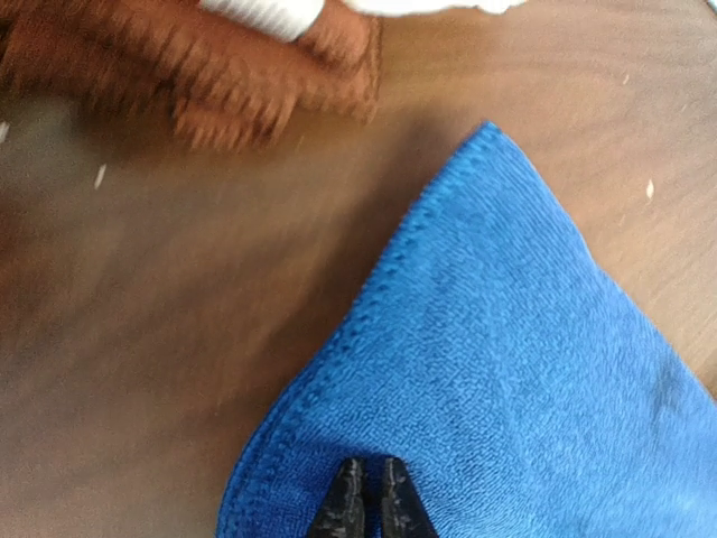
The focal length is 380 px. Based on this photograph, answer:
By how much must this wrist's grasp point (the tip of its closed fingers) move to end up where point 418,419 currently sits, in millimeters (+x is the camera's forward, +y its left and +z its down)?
(0, -12, -17)

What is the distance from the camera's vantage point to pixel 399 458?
0.290 ft

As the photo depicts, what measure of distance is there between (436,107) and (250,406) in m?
0.104

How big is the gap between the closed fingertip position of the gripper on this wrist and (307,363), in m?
0.036

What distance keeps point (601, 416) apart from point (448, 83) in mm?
123

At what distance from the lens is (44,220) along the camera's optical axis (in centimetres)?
8.6

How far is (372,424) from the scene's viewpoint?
0.091 meters

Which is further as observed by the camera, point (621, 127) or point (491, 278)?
point (621, 127)

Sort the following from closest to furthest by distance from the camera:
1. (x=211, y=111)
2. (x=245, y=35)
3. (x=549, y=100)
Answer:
1. (x=245, y=35)
2. (x=211, y=111)
3. (x=549, y=100)

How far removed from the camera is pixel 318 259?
3.93 inches

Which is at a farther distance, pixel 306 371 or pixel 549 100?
pixel 549 100

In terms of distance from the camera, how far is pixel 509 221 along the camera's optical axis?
10.1cm

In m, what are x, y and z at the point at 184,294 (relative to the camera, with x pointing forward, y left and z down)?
(0.093, 0.049, 0.004)

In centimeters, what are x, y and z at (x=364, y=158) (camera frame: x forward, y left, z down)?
(10.4, 0.1, -3.5)

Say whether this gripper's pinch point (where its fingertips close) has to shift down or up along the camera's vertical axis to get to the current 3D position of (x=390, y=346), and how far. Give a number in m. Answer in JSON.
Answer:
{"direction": "up", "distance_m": 0.036}

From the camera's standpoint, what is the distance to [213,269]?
0.310 ft

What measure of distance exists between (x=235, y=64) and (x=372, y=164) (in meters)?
0.048

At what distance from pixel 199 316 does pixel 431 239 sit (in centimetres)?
6.5

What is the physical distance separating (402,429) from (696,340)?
145 millimetres

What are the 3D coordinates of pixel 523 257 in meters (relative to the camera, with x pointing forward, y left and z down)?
(0.103, -0.045, -0.007)

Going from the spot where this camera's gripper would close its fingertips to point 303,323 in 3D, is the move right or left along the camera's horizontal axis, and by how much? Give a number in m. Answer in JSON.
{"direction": "left", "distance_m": 0.018}

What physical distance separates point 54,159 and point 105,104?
0.024 metres

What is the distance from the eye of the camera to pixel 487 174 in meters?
0.100

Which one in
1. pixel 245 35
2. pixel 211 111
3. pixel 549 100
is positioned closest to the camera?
pixel 245 35

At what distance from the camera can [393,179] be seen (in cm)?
10.5

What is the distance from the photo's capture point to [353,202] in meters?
0.102

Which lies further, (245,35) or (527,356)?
(527,356)
